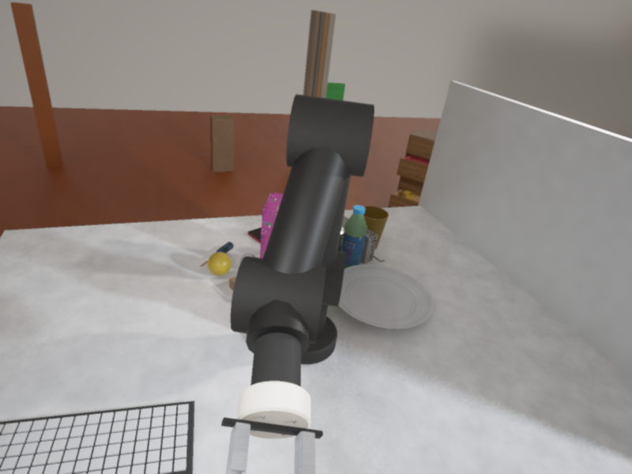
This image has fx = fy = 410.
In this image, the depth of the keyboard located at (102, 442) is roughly 61.7 cm.
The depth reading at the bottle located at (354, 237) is 107.0 cm.
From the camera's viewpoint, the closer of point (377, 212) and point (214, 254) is point (214, 254).
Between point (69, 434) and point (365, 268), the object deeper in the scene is point (365, 268).
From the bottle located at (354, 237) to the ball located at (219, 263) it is 34.6 cm.
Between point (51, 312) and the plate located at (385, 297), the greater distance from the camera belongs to the plate located at (385, 297).
